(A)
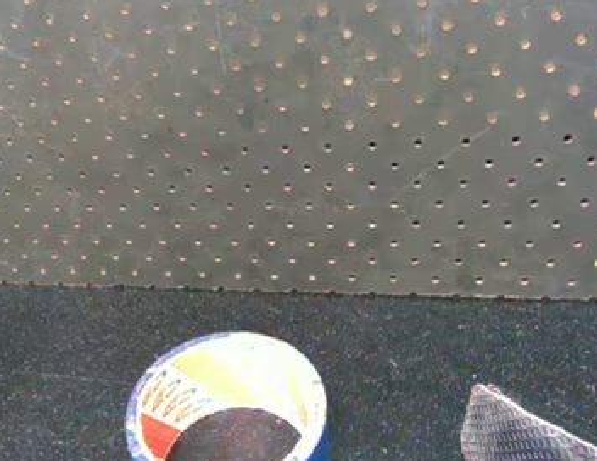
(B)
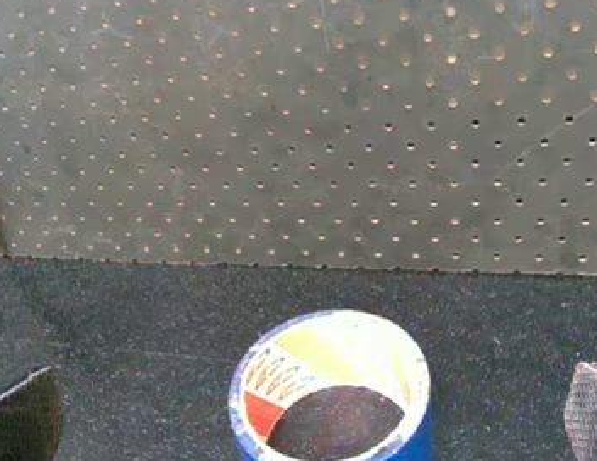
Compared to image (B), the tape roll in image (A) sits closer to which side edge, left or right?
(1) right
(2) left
(2)
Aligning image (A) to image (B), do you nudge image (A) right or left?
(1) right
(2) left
(1)
